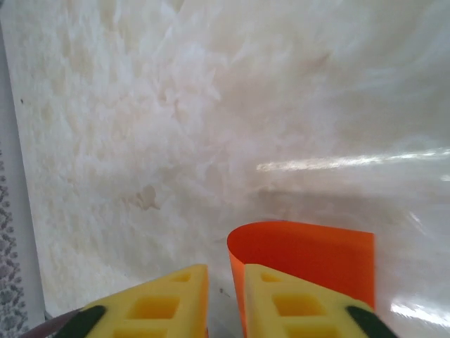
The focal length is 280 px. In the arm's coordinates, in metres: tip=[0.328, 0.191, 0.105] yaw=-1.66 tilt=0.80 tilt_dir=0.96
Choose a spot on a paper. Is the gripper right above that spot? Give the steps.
Paper: at (309, 250)
Going straight down, the gripper lands at: (333, 219)
Offset right in the image ≈ -0.011 m
Offset up in the image ≈ -0.020 m
Image right, in the arm's axes = (cos(yaw), sin(yaw)) = (cos(-1.66), sin(-1.66)) = (-0.089, -0.996)
Image up, in the arm's axes = (-sin(yaw), cos(yaw)) = (0.996, -0.089)
Move = offset right × image right + offset up × image up = -0.011 × (-0.089, -0.996) + (-0.020) × (0.996, -0.089) = (-0.019, 0.013) m
Target = tip + move = (0.328, 0.191) + (-0.019, 0.013) = (0.309, 0.204) m
Length of the move = √((-0.019)² + 0.013²) = 0.023 m
Lined up (within 0.02 m)? 0.023 ≥ 0.02, so no
